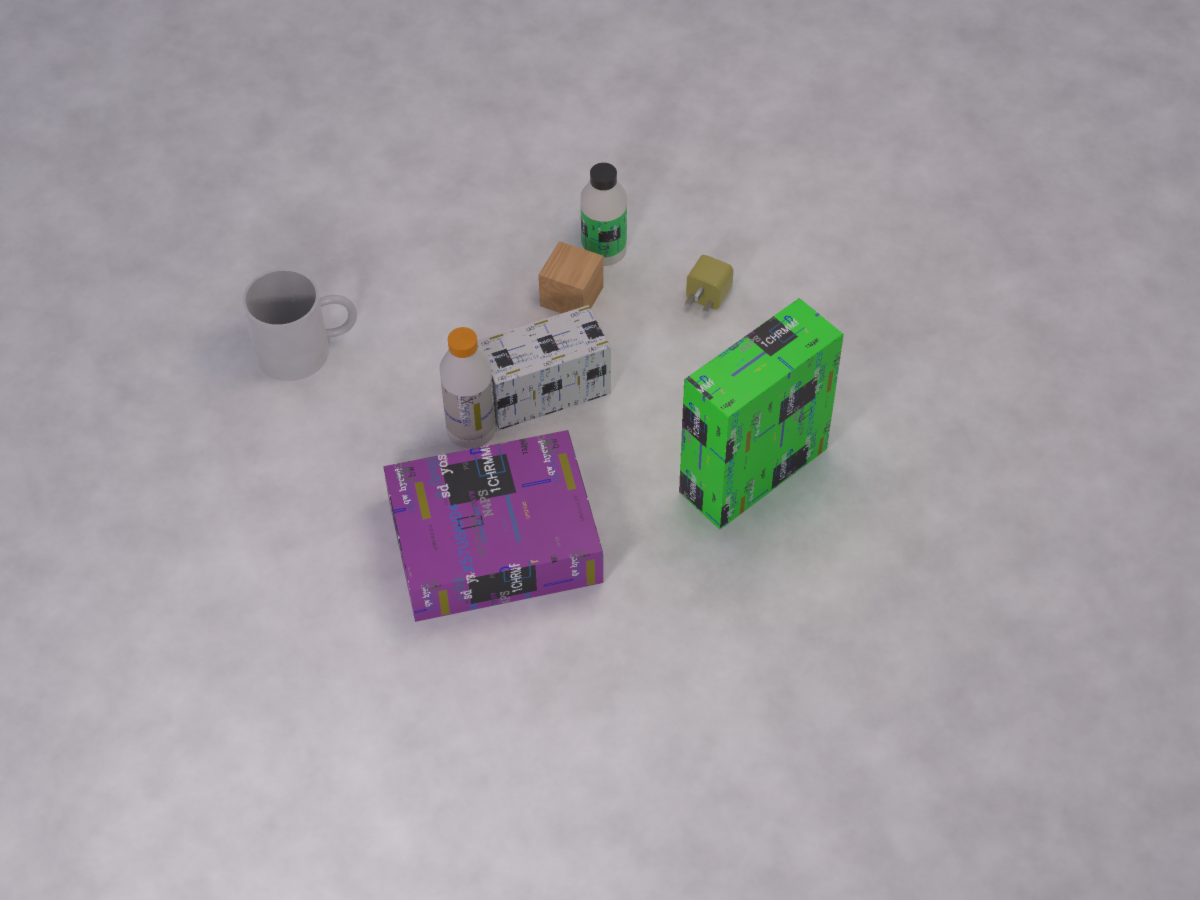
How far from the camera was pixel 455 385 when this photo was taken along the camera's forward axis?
6.714ft

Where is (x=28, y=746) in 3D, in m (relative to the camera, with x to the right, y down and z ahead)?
(-0.551, 0.286, 1.929)

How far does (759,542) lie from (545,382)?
0.282m

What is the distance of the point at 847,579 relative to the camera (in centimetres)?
203.3

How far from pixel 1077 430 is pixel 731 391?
44.0cm

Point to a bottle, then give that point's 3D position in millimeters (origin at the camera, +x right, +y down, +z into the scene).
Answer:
(467, 391), at (-136, -60, 2052)

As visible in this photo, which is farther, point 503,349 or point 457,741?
point 503,349

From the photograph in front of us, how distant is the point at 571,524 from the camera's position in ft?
6.573

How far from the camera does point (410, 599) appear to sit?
79.15 inches

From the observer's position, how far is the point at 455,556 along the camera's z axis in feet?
6.503

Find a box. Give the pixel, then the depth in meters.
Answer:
[493, 525], 2.003 meters

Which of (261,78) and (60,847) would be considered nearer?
(60,847)

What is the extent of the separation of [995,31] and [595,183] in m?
0.634

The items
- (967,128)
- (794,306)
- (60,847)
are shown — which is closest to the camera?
(60,847)

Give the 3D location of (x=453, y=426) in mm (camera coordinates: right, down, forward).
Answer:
(-154, -25, 2109)

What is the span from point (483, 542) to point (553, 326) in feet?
0.880

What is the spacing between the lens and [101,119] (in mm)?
2424

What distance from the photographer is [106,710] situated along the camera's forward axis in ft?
6.402

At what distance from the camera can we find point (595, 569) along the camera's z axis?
2.008m
